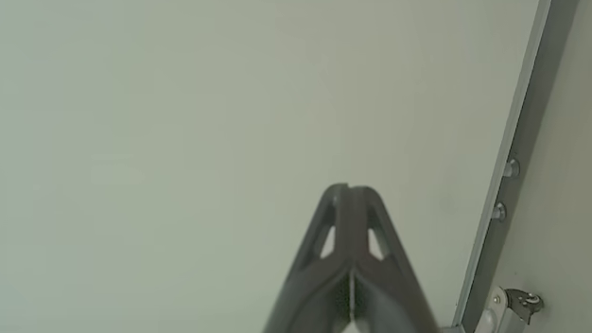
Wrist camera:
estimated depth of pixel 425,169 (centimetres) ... 82.7
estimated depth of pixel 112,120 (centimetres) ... 74.6
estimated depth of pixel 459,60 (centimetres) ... 72.9
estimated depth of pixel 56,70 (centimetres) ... 70.3
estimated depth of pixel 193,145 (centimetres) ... 77.9
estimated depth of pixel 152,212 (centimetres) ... 82.9
